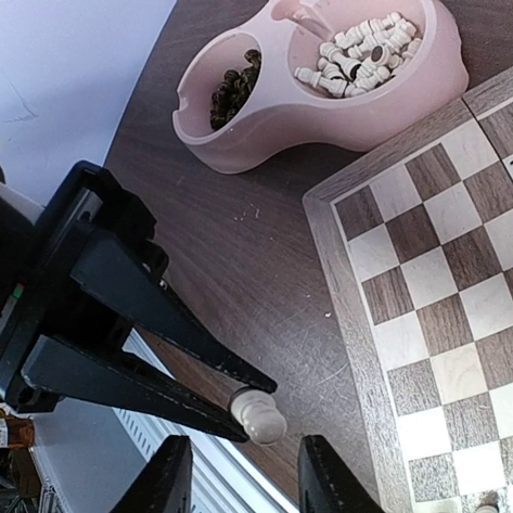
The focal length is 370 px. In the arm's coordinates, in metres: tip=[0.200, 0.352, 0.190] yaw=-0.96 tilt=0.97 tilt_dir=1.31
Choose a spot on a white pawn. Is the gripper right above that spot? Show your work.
White pawn: pixel (253, 407)
Where the gripper would land: (280, 443)
Error right in the picture ≈ -0.010 m
Error up in the picture ≈ 0.012 m
Picture right, in the arm's axes = (cos(yaw), sin(yaw)) = (cos(-0.96), sin(-0.96)) = (0.574, -0.819)
Picture up, in the arm's axes = (-sin(yaw), cos(yaw)) = (0.819, 0.574)
Move = error right · picture right + error up · picture up = -0.010 · (0.574, -0.819) + 0.012 · (0.819, 0.574) = (0.004, 0.015) m
Goal = tip + move = (0.200, 0.352) + (0.004, 0.015) = (0.204, 0.367) m
Length of the move = √(0.004² + 0.015²) = 0.016 m
Lined up (within 0.02 m)? 0.016 < 0.02, so yes
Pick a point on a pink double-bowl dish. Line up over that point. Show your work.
Pink double-bowl dish: pixel (284, 114)
Where the gripper would land: (280, 443)
Error right in the picture ≈ -0.069 m
Error up in the picture ≈ 0.215 m
Picture right, in the arm's axes = (cos(yaw), sin(yaw)) = (cos(-0.96), sin(-0.96)) = (0.574, -0.819)
Picture up, in the arm's axes = (-sin(yaw), cos(yaw)) = (0.819, 0.574)
Move = error right · picture right + error up · picture up = -0.069 · (0.574, -0.819) + 0.215 · (0.819, 0.574) = (0.136, 0.180) m
Goal = tip + move = (0.200, 0.352) + (0.136, 0.180) = (0.336, 0.532) m
Length of the move = √(0.136² + 0.180²) = 0.226 m
Lined up to begin with (within 0.02 m)? 0.226 ≥ 0.02, so no
